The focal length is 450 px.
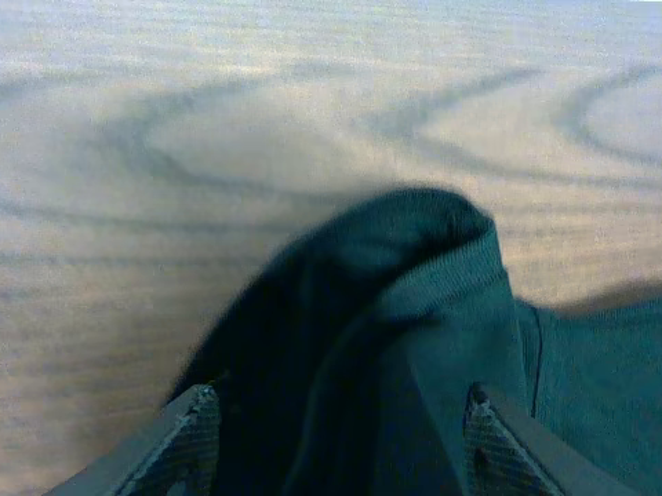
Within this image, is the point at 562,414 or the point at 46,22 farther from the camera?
the point at 46,22

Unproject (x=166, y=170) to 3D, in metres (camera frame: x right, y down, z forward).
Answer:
(-0.062, -0.029, 0.168)

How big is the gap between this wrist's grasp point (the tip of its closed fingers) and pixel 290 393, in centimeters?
3.7

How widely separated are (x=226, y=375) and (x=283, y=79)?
0.13 m

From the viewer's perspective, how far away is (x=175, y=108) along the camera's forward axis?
0.597 ft

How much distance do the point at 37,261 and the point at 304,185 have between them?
9.4 centimetres

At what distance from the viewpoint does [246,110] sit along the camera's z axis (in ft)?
0.61

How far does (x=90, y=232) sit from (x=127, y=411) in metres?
0.06

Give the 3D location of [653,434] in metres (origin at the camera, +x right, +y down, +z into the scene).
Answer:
(0.110, 0.064, 0.151)

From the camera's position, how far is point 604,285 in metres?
0.18

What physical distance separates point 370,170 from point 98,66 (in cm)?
12.1

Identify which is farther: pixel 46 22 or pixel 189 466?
pixel 46 22

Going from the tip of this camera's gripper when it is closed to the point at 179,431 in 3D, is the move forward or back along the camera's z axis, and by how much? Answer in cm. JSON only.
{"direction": "back", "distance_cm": 2.2}

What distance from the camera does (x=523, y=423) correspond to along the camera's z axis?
7.3 centimetres

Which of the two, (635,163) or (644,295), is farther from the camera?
(635,163)

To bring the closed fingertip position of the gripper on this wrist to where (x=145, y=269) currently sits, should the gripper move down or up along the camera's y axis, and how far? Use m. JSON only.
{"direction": "up", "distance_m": 0.027}

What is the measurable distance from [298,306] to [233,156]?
71 millimetres

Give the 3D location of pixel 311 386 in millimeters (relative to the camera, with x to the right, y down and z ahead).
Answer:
(-6, 40, 130)

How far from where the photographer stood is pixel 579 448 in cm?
14.2

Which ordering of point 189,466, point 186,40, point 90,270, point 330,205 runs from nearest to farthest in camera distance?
point 189,466, point 90,270, point 330,205, point 186,40

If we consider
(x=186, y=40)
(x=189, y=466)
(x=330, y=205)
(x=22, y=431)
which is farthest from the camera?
(x=186, y=40)

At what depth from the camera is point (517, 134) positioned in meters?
0.21

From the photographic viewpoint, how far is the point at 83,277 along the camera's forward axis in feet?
0.47

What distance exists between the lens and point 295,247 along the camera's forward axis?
0.16 metres

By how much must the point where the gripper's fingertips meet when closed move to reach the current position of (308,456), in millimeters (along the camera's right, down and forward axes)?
(-6, 24, 27)

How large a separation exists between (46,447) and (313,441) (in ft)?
0.24

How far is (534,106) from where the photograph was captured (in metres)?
0.22
